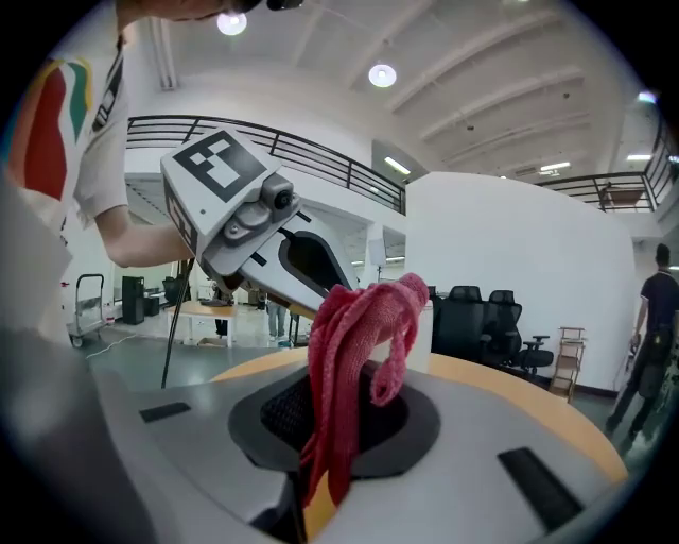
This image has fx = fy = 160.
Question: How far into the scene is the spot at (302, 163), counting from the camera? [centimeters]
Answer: Around 251.9 centimeters.

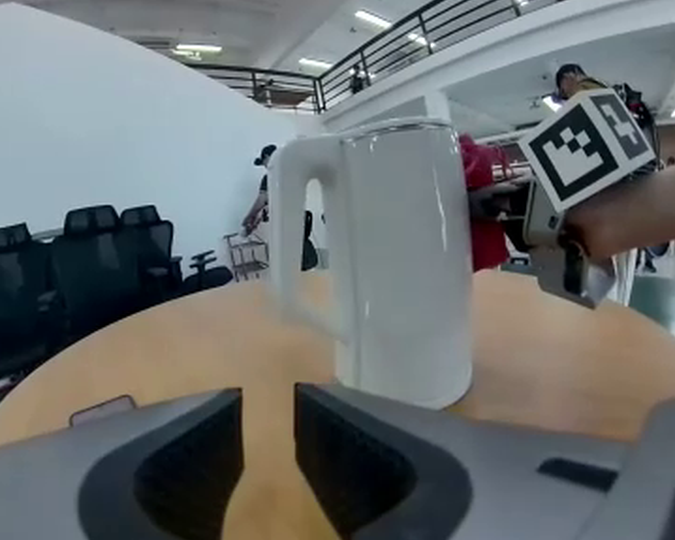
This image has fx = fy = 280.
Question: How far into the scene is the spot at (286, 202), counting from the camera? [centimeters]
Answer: Around 22.9 centimeters.

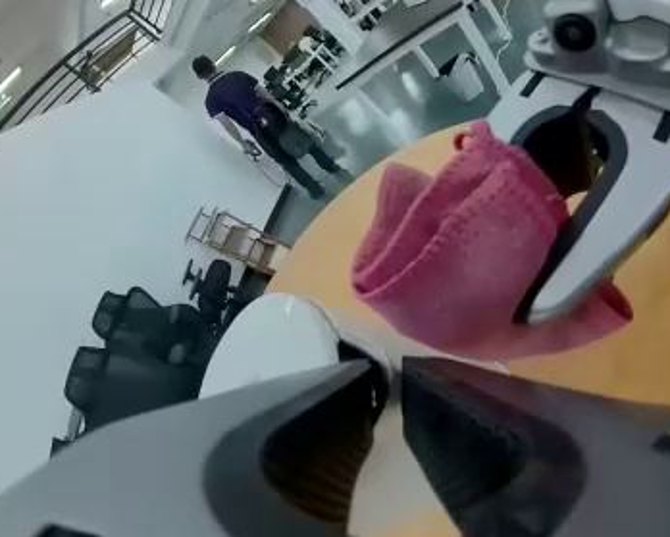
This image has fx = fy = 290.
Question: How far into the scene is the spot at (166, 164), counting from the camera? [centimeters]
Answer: Around 261.4 centimeters.

